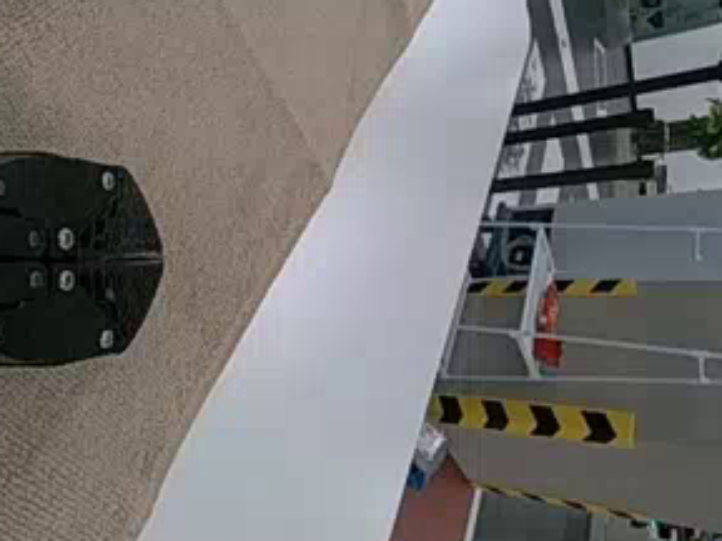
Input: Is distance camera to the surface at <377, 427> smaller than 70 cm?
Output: Yes
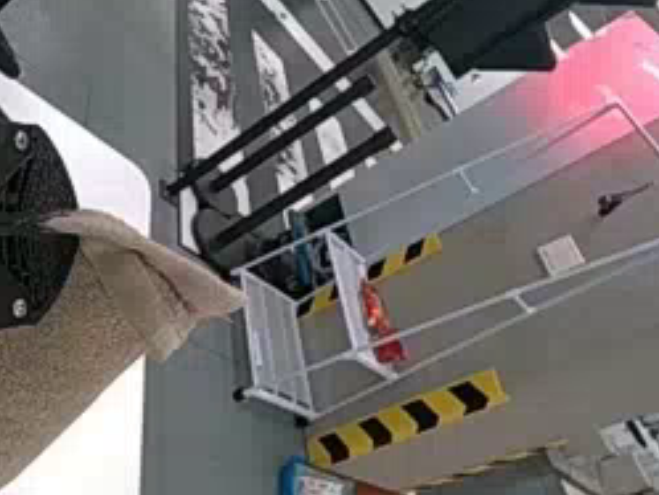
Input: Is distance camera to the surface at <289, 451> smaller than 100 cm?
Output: No
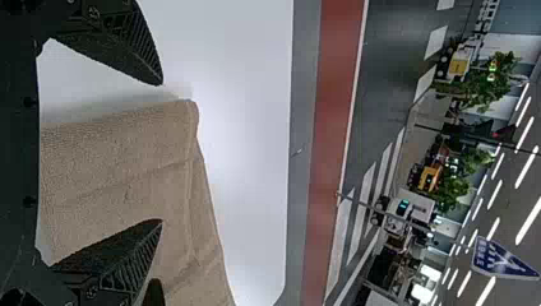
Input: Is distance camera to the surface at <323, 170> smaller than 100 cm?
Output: No
